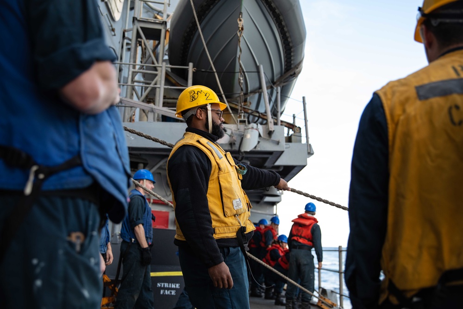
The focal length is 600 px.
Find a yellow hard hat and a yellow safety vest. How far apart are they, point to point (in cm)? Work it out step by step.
Yellow hard hat: at (197, 99), depth ≈ 398.8 cm
Yellow safety vest: at (220, 190), depth ≈ 366.4 cm
Difference in the image plane ≈ 60.8 cm
Depth difference = 398.8 − 366.4 = 32.4 cm
Total distance = √(difference in the image plane² + depth difference²) = √(60.8² + 32.4²) = 68.9 cm
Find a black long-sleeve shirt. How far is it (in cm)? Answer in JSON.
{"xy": [196, 198], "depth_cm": 352.9}
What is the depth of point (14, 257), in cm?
236.1
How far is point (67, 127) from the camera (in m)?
2.48
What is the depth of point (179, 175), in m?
3.58
